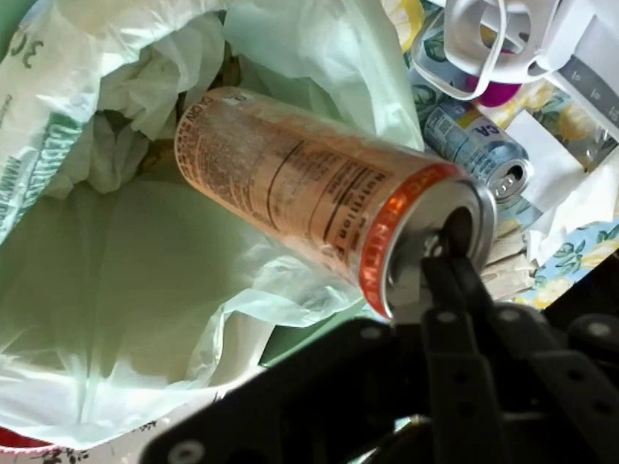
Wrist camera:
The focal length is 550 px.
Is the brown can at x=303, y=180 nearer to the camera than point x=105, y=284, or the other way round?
brown can at x=303, y=180
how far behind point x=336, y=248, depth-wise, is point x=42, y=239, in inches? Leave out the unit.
7.8
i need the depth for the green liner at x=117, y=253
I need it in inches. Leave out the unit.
15.7
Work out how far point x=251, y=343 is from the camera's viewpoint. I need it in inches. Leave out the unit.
14.1
